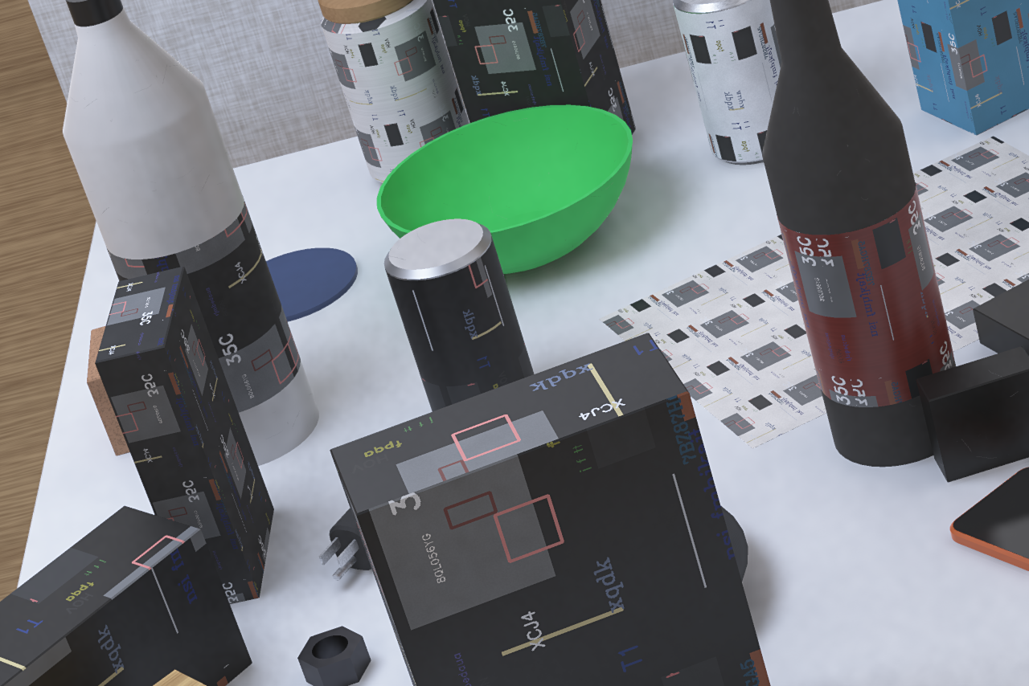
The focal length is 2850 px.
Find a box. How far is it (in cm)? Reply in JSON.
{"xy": [186, 425], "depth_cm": 157.7}
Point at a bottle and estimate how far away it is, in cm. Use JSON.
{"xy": [182, 212], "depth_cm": 168.1}
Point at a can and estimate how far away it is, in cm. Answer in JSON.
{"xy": [457, 311], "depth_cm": 167.0}
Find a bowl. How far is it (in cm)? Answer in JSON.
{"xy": [516, 180], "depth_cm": 197.2}
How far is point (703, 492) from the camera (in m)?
1.30
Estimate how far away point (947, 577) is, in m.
1.48
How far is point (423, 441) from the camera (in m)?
1.30
